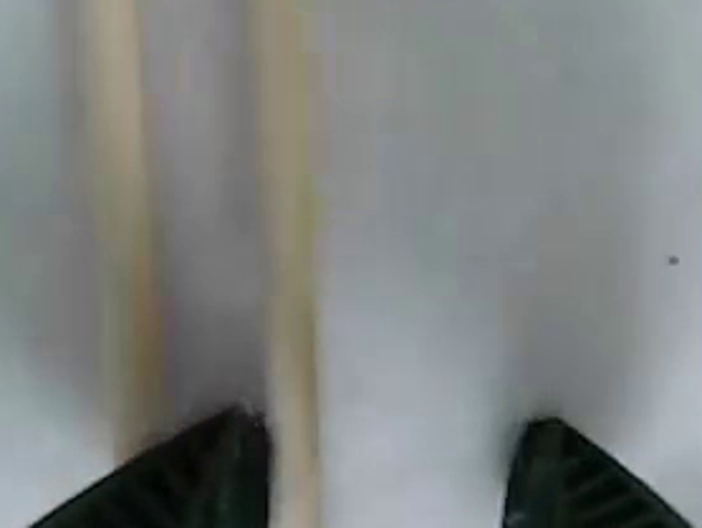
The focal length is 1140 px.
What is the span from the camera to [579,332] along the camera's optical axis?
0.120 m

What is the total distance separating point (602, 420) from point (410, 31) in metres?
0.047

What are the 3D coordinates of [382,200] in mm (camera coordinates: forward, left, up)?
(115, -3, 6)

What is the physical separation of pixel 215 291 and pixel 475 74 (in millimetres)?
35

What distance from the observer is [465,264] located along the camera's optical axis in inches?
4.61

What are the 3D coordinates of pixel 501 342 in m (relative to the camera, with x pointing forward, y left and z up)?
(0.120, -0.016, -0.008)

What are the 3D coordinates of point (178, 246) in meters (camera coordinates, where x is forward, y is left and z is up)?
(0.118, 0.018, 0.002)

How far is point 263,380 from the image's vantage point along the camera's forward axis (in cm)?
12.3

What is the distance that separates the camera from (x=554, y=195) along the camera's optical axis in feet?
0.376

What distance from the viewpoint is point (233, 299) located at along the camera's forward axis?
4.71 inches

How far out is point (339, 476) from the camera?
0.416 feet

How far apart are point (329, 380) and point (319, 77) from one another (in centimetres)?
3.3

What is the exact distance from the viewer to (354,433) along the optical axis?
0.410 feet

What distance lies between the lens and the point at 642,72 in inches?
4.37

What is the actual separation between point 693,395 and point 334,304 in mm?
40

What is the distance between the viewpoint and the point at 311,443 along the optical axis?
0.125 metres

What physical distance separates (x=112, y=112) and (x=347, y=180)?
2.5 centimetres
